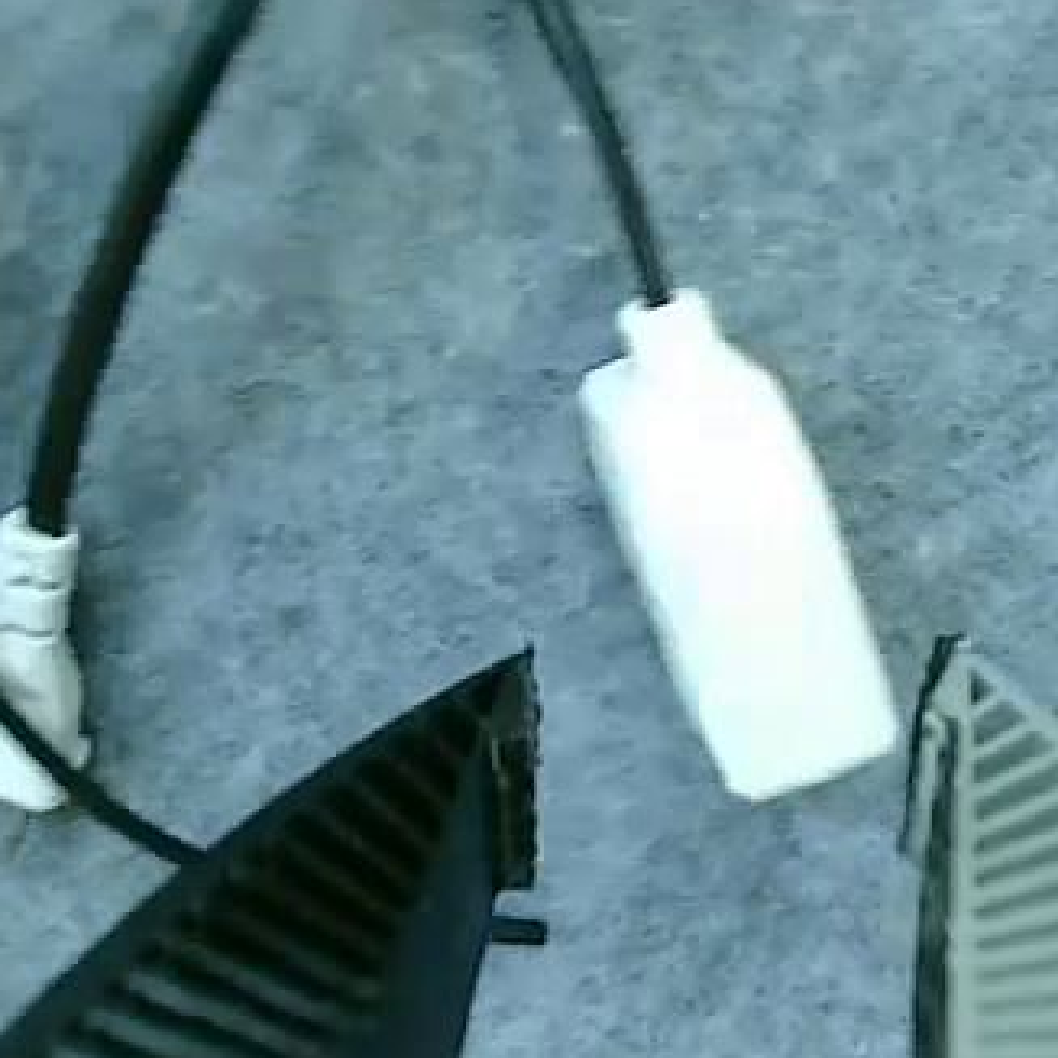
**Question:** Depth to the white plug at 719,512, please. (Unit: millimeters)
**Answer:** about 160 millimeters

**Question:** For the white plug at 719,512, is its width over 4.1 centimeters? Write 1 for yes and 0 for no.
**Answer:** 0

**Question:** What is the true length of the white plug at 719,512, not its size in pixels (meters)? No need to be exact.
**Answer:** about 0.06 meters

